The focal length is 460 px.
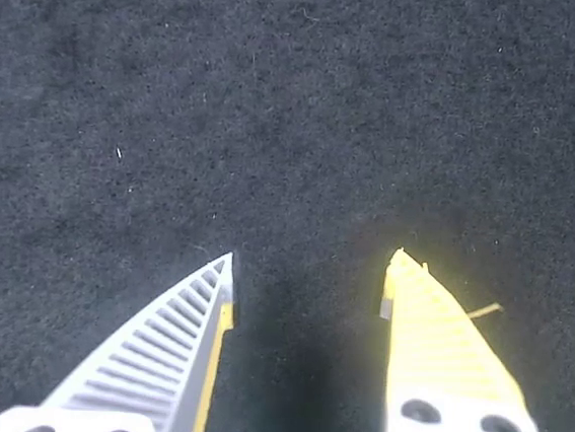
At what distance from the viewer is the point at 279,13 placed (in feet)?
0.550

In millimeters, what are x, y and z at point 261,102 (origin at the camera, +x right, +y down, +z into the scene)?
(-9, -41, 164)

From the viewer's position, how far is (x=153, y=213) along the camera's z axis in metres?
0.155

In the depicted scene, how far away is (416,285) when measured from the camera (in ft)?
0.386

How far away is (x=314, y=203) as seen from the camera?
0.541ft

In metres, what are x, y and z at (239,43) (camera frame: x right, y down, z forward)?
(-0.017, -0.062, 0.164)

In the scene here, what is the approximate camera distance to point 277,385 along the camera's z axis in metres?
0.158

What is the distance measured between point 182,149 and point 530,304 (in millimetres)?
142

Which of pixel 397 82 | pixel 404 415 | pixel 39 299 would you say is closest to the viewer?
pixel 404 415

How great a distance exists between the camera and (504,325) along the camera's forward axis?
0.174m

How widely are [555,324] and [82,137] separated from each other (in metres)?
0.184

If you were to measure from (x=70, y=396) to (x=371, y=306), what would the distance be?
0.363 feet

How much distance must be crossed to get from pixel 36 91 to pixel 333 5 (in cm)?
10.9

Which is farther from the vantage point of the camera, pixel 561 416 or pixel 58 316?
pixel 561 416

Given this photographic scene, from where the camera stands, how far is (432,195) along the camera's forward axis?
0.173 meters

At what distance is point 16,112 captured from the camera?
0.489 feet

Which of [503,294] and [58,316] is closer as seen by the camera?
[58,316]

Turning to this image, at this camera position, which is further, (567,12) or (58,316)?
(567,12)

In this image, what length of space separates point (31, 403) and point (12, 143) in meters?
0.081

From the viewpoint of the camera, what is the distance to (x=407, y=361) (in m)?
0.093

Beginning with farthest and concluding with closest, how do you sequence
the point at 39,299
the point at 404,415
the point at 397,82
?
the point at 397,82, the point at 39,299, the point at 404,415

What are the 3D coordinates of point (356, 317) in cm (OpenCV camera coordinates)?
(2.4, 3.6, 16.5)

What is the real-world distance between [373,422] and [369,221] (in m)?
0.070
